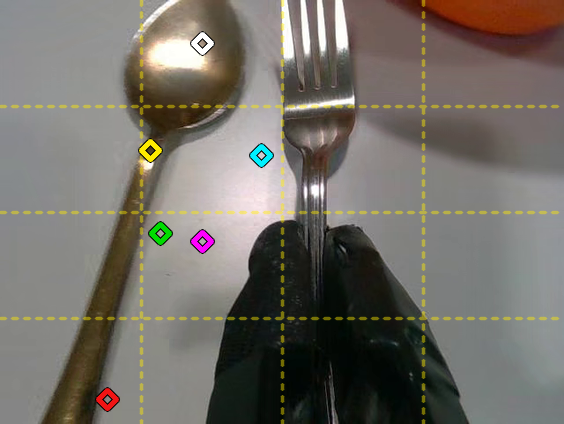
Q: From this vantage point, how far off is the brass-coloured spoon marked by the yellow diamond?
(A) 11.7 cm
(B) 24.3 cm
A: A
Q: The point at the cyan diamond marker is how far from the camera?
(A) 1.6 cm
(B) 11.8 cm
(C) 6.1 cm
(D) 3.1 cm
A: B
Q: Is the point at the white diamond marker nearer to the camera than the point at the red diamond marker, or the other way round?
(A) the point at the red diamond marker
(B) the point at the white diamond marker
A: A
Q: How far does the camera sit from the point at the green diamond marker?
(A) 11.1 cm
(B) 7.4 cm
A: A
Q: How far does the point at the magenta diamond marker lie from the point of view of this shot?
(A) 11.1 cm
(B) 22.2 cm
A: A
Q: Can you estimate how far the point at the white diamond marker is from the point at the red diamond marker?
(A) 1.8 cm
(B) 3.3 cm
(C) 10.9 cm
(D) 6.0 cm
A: C
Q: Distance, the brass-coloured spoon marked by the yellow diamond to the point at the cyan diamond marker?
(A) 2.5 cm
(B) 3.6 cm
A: B
